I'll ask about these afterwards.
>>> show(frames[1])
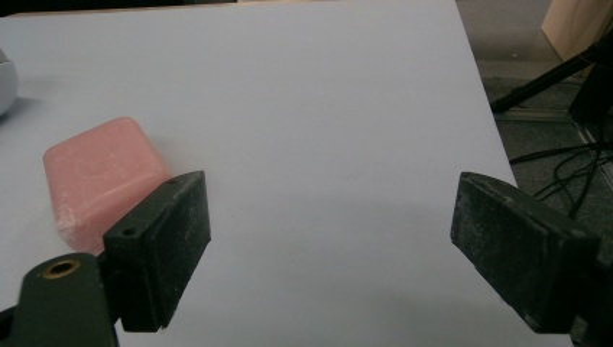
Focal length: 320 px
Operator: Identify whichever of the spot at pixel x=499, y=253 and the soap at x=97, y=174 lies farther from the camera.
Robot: The soap at x=97, y=174
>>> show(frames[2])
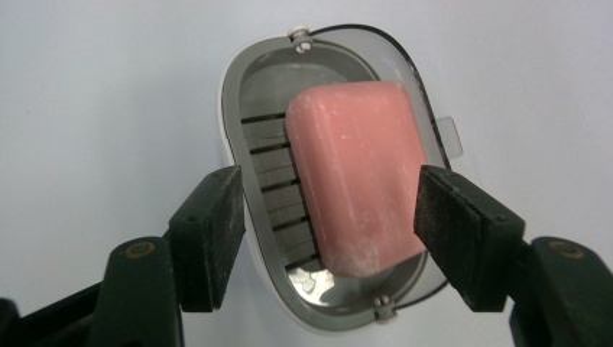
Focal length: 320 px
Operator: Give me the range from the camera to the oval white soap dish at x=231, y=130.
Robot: Approximately 0.117m
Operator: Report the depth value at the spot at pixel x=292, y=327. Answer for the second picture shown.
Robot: Approximately 0.171m
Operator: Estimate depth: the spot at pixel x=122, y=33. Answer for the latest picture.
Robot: Approximately 0.189m
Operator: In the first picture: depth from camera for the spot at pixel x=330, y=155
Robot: Approximately 0.188m
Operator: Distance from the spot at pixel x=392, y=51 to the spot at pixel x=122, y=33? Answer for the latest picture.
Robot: Approximately 0.160m
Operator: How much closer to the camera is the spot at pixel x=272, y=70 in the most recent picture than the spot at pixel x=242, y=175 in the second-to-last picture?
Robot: 0.038m
